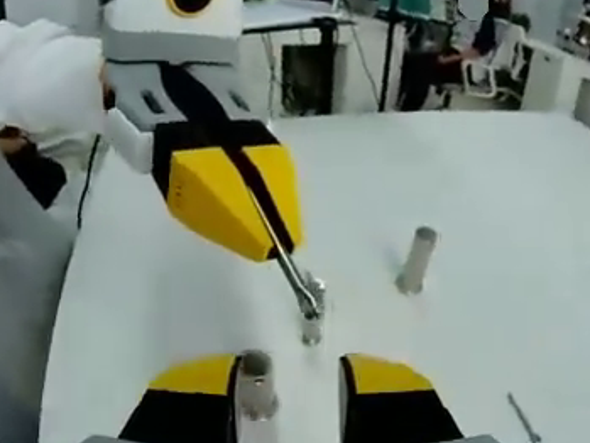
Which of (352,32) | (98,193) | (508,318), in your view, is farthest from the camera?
(352,32)

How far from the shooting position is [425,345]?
0.268 meters

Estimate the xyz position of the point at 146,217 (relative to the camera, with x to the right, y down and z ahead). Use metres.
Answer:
(-0.173, -0.003, 0.392)

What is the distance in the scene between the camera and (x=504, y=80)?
2.847 metres

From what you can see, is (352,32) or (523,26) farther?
(523,26)

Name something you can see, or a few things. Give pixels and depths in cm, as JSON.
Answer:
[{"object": "spare cotter pin", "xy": [523, 418], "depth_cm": 20.5}]

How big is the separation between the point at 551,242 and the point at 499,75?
3295mm

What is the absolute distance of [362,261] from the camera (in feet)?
1.140

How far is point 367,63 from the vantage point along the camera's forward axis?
2005 millimetres

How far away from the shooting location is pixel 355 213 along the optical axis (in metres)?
0.408

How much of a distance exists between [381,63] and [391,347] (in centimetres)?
206.7

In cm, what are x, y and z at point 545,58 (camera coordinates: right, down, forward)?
(231.7, -142.2, 242.4)

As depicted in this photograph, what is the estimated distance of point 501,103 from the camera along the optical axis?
2932mm

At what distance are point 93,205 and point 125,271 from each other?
13.9cm

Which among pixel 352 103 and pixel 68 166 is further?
pixel 352 103

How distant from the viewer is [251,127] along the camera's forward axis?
0.157 metres

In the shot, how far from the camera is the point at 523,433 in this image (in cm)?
19.4

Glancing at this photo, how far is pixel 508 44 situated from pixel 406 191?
330.2 cm
